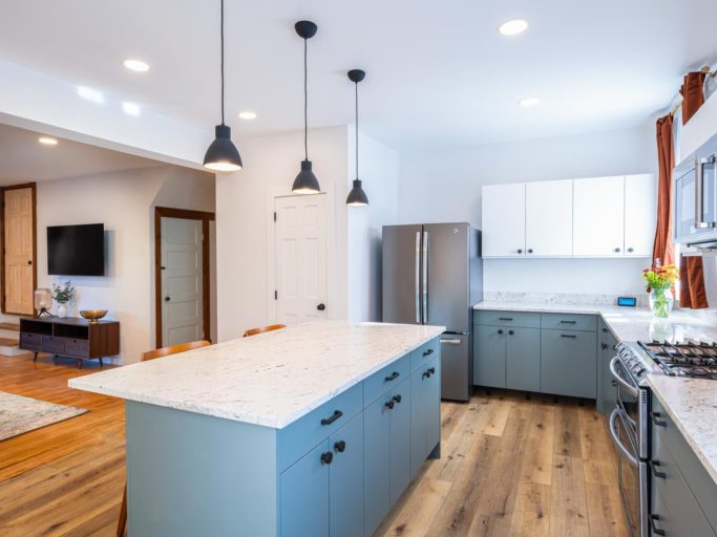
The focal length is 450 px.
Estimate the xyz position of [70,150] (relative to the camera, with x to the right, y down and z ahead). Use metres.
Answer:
(-3.12, -1.28, 4.95)

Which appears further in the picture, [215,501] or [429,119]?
[429,119]

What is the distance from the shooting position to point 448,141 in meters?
4.74

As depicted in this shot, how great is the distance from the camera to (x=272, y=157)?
4507 mm

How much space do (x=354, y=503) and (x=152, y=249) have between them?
4936 mm

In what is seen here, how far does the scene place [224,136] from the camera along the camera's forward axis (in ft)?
7.37

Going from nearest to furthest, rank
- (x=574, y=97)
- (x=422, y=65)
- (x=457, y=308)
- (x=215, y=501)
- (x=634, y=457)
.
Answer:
(x=215, y=501) < (x=634, y=457) < (x=422, y=65) < (x=574, y=97) < (x=457, y=308)

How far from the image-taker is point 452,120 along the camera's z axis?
13.2 feet

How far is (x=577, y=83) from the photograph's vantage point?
320 centimetres

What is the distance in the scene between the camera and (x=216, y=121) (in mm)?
4089

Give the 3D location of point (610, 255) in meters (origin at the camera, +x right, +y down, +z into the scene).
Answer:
(2.26, -0.12, 4.05)

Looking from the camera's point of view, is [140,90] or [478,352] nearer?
[140,90]

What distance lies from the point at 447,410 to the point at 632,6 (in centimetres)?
317

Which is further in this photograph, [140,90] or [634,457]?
[140,90]

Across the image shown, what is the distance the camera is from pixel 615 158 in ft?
14.3

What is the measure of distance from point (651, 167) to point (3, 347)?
8572 millimetres

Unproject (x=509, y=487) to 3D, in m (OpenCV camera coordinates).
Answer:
(0.89, 1.29, 2.67)

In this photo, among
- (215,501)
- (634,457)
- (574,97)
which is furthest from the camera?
(574,97)

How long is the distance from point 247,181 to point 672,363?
3.92 meters

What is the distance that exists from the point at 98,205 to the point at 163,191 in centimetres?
121

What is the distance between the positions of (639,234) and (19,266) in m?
8.45

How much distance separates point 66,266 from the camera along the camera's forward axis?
6.44 m

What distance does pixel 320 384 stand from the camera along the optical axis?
5.42 feet
